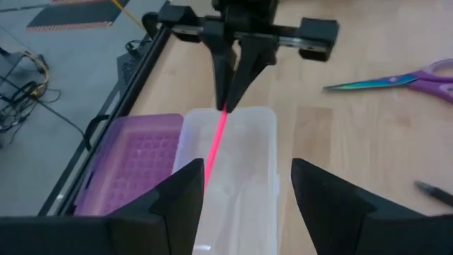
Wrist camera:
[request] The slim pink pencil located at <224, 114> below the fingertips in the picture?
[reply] No.
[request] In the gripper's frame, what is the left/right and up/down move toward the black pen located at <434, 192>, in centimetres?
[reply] Shift 20.6 cm right and 8.7 cm down.
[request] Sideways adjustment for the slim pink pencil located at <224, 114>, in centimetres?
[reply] Looks like 1.5 cm left.
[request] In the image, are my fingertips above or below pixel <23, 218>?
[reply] The fingertips appear above pixel <23, 218> in the image.
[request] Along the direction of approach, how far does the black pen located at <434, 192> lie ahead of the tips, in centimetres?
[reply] Around 10.6 cm forward.
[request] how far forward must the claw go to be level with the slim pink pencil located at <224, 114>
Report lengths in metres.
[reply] 0.131 m from the fingertips.
